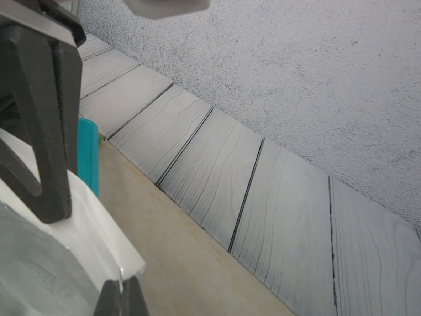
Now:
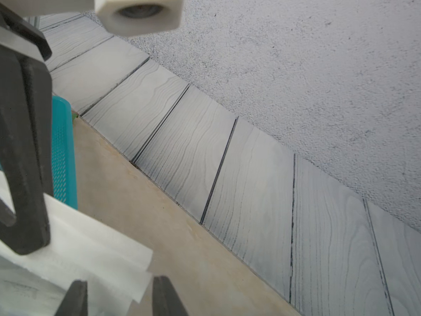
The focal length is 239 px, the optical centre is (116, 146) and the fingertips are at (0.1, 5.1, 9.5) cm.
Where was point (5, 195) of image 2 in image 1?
[34, 168]
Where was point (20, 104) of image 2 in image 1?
[49, 85]
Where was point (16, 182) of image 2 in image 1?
[42, 157]
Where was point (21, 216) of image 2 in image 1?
[46, 188]
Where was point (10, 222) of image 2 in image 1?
[37, 193]
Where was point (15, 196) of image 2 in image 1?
[41, 169]
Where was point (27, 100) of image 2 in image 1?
[55, 81]
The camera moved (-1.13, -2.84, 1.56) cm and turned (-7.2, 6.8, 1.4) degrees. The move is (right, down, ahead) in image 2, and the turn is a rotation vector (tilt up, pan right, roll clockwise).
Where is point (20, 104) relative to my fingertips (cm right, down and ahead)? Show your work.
Same point in image 1: (49, 85)
Lens distortion: small
Without the rotation = (49, 85) rotated by (7.2, -6.8, -1.4) degrees = (12, 50)
Shift in y = 50 - 104 = -54 px
Pixels from centre = 50 - 146 = -96 px
Depth = (focal length * move down - pixels from centre * move ahead) / shift = (239 * (-2.84) - (-96) * 1.56) / (-54) = (-678.76 - (-149.76)) / (-54) = -529 / (-54) = 9.8 cm
Right of the camera = (x - centre x) * depth / focal length = (20 - 116) * 9.8 / 239 = -3.9 cm
Down from the camera = (y - centre y) * depth / focal length = (104 - 146) * 9.8 / 239 = -1.7 cm
Offset = (right, down, depth) - fingertips = (-3.9, -1.7, 9.8) - (0.1, 5.1, 9.5) = (-4.0, -6.8, 0.3) cm
Would the fingertips close on that exact spot? no
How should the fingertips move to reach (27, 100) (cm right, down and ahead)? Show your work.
Same point in image 1: (55, 81)
Lens distortion: small
Without the rotation = (55, 81) rotated by (7.2, -6.8, -1.4) degrees = (18, 46)
Shift in y = 46 - 100 = -54 px
Pixels from centre = 46 - 146 = -100 px
Depth = (focal length * move down - pixels from centre * move ahead) / shift = (239 * (-2.84) - (-100) * 1.56) / (-54) = (-678.76 - (-156)) / (-54) = -522.76 / (-54) = 9.7 cm
Right of the camera ≈ -3.6 cm
Down from the camera ≈ -1.7 cm
Offset = (right, down, depth) - fingertips = (-3.6, -1.7, 9.7) - (0.1, 5.1, 9.5) = (-3.7, -6.8, 0.2) cm
Would the fingertips close on that exact spot? no
